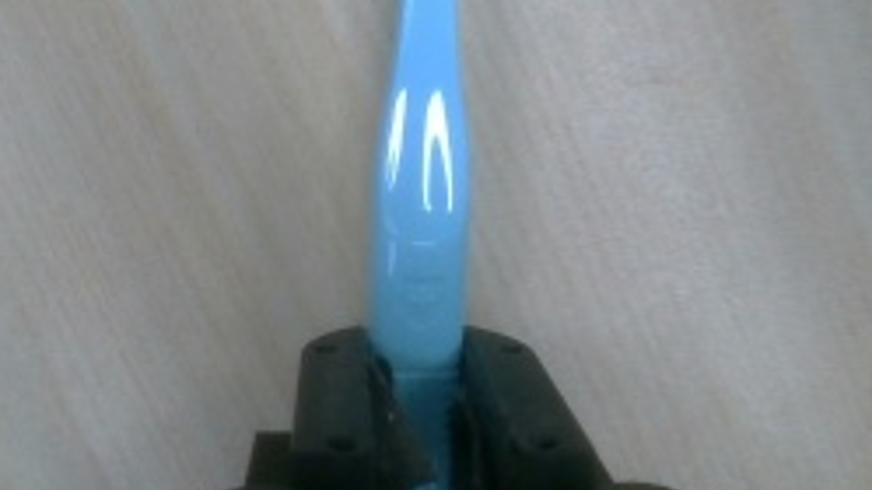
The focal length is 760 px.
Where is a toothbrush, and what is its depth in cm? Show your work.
Position in the image: (421, 190)
Opposite edges: (372, 337), (459, 341)
Span in pixels = sqrt((459 - 372)**2 + (341 - 337)**2) = 87 px
Physical span ~ 1.1 cm
Distance from the camera = focal length * physical span / span in pixels = 760 * 1.1 / 87 = 9.6 cm
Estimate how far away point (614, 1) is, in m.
0.106
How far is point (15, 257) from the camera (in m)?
0.119
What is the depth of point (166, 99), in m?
0.112
